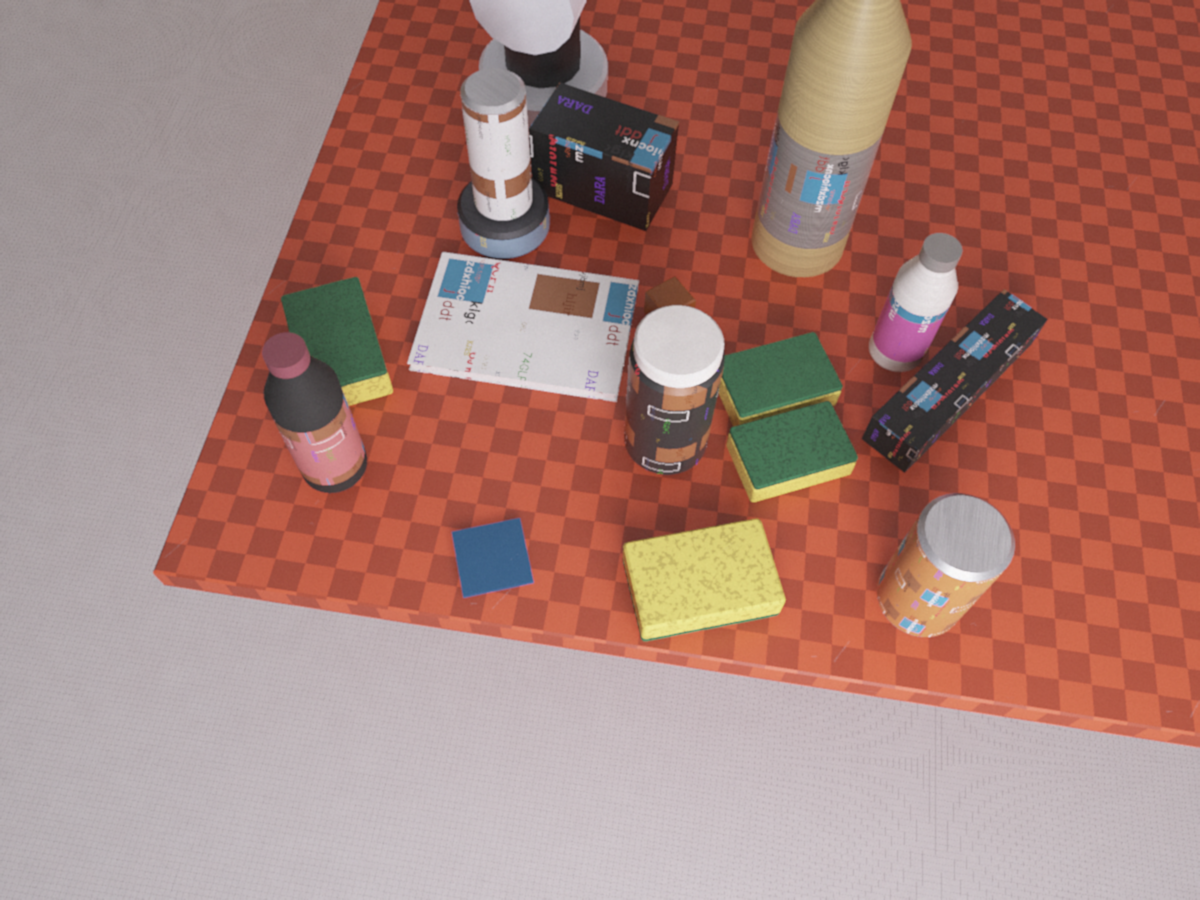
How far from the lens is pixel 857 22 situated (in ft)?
2.439

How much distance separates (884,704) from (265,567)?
1074 mm

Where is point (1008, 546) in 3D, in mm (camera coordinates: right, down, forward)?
(276, 65, 702)

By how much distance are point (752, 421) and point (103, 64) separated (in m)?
1.993

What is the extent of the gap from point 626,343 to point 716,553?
219 mm

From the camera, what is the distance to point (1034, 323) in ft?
2.939

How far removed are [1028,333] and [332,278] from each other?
0.621m

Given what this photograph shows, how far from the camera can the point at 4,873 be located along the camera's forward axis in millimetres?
1447

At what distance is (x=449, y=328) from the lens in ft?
3.015

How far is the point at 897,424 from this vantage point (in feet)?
2.771

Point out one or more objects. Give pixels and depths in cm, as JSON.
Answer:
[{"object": "sponge", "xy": [340, 336], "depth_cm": 88.3}, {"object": "box", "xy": [603, 155], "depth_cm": 92.9}]

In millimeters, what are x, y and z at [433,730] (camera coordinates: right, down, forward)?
(-249, 419, 1551)

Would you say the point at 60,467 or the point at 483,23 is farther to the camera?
the point at 60,467

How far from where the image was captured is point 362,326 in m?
0.888

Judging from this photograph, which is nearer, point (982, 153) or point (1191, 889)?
point (982, 153)

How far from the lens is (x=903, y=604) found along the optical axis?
0.766 metres

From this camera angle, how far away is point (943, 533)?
27.81 inches

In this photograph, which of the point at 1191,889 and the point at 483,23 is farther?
the point at 1191,889
